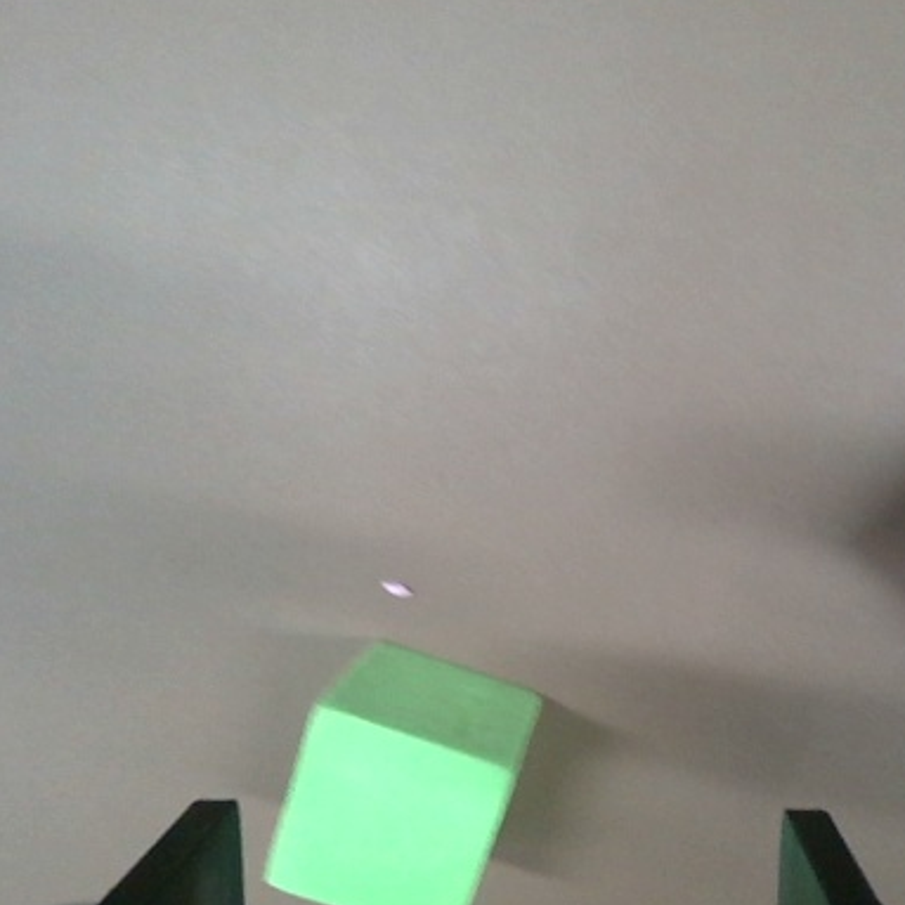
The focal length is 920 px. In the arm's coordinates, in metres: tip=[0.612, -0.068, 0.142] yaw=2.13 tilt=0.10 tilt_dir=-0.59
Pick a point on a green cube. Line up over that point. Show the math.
Green cube: pixel (402, 790)
Spot straight below the gripper: (576, 642)
Error right in the image ≈ -0.044 m
Error up in the image ≈ -0.027 m
Image right, in the arm's axes = (cos(yaw), sin(yaw)) = (cos(2.13), sin(2.13)) = (-0.531, 0.848)
Image up, in the arm's axes = (-sin(yaw), cos(yaw)) = (-0.848, -0.531)
Move = error right · image right + error up · image up = -0.044 · (-0.531, 0.848) + (-0.027) · (-0.848, -0.531) = (0.046, -0.023) m
Target = tip + move = (0.612, -0.068) + (0.046, -0.023) = (0.658, -0.091) m
Length of the move = √(0.046² + (-0.023)²) = 0.051 m
Already lined up (within 0.02 m)? 0.051 ≥ 0.02, so no
